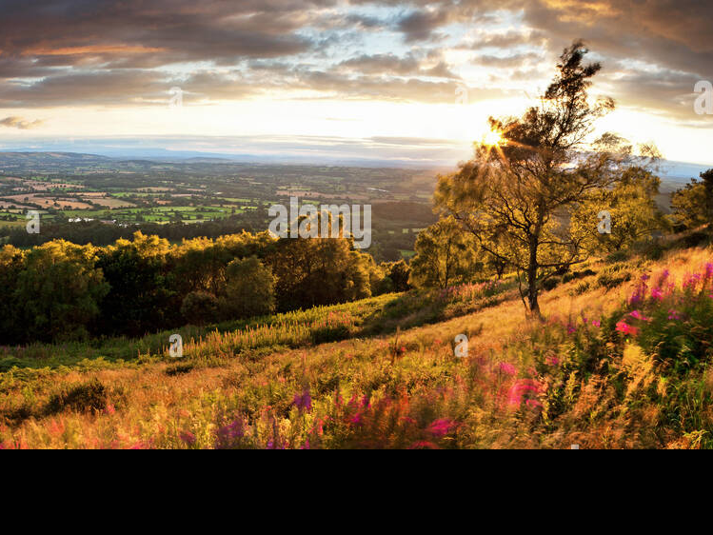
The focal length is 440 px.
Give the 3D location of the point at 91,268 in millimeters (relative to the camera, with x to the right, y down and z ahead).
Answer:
(-22794, 129, 35747)

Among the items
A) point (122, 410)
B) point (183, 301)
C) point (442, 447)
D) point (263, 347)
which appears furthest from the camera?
point (183, 301)

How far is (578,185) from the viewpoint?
48.4 feet

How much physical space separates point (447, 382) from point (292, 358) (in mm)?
9595

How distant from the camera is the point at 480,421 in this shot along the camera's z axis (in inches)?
198

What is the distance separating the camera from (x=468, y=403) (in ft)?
18.2

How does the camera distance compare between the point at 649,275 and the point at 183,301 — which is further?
the point at 183,301

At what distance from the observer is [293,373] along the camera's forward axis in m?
10.6

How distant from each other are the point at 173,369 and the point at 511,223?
43.5ft

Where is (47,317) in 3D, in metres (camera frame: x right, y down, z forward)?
(-23.72, 3.82, 31.55)

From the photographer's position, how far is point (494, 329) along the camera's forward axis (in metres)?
13.9

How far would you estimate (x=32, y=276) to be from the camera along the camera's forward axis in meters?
32.6

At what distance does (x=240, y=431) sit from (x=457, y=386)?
3.01 metres

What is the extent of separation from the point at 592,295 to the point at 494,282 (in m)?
16.4

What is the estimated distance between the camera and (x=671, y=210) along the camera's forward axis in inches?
2094

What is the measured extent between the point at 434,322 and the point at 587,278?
777cm

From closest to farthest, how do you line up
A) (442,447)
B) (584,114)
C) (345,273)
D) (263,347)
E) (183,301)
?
(442,447)
(584,114)
(263,347)
(183,301)
(345,273)

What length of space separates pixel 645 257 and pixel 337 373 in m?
21.3

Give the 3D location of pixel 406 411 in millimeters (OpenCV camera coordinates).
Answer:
(551, 1692, 5217)

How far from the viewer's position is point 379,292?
2309 inches

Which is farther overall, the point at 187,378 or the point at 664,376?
the point at 187,378

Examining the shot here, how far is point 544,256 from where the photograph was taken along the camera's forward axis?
112 feet

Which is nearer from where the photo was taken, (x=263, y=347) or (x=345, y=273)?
(x=263, y=347)
